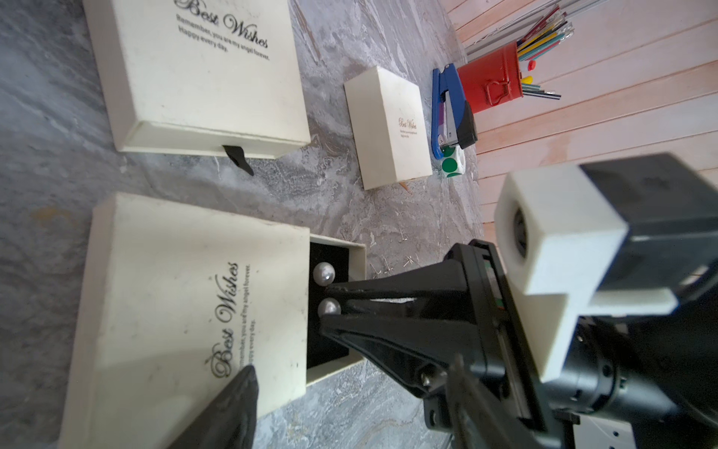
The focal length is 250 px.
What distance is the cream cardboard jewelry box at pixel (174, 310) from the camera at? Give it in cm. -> Approximately 8.3 cm.
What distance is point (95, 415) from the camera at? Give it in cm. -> Approximately 6.7 cm.
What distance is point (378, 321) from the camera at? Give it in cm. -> Approximately 12.9 cm.
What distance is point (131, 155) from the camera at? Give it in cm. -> Approximately 10.6 cm.
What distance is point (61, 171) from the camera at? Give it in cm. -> Approximately 9.0 cm.
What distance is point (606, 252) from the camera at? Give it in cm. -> Approximately 6.8 cm.
